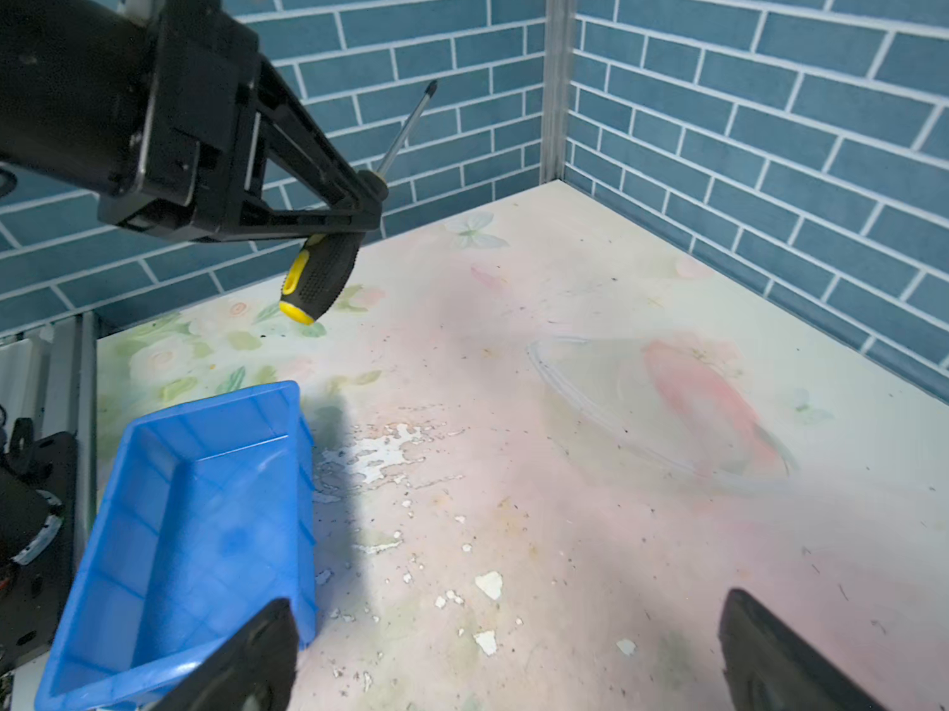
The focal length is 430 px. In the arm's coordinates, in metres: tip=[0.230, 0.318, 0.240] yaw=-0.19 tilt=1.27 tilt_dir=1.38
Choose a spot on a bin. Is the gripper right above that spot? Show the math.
Bin: at (213, 531)
Spot straight below the gripper: below the picture
Error right in the picture ≈ -0.231 m
Error up in the picture ≈ 0.130 m
Picture right, in the arm's axes = (cos(yaw), sin(yaw)) = (cos(-0.19), sin(-0.19)) = (0.982, -0.189)
Picture up, in the arm's axes = (-sin(yaw), cos(yaw)) = (0.189, 0.982)
Move = error right · picture right + error up · picture up = -0.231 · (0.982, -0.189) + 0.130 · (0.189, 0.982) = (-0.202, 0.171) m
New position = tip + move = (0.230, 0.318) + (-0.202, 0.171) = (0.028, 0.489) m
Distance to move = √((-0.202)² + 0.171²) = 0.265 m
Lined up (within 0.02 m)? 0.265 ≥ 0.02, so no
